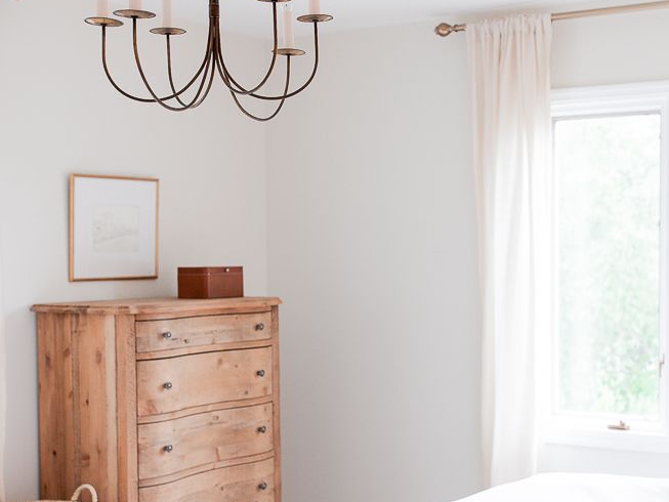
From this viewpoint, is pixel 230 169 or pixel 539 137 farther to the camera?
pixel 230 169

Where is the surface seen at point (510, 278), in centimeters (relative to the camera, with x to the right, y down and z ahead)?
(76, 12, 445)

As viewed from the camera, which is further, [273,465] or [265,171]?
[265,171]

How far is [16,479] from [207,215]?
1.52 meters

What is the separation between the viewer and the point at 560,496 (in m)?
2.90

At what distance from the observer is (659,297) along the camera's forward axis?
14.0ft

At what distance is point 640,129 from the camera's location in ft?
14.2

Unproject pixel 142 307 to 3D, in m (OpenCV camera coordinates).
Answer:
(-0.71, 0.21, 3.94)

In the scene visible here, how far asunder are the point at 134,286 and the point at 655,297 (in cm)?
225

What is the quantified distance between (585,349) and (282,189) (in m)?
1.76

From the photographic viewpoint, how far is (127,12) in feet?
7.38

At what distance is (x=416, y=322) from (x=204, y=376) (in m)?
1.13

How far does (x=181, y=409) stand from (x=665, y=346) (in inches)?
78.2

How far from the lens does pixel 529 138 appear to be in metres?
4.40

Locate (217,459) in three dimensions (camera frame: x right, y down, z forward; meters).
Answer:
(-0.47, 0.85, 4.25)

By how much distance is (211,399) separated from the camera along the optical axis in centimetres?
424

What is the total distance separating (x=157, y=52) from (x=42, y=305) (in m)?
1.31

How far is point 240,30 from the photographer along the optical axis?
516 cm

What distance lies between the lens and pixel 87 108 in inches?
177

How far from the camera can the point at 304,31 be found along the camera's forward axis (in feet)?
16.9
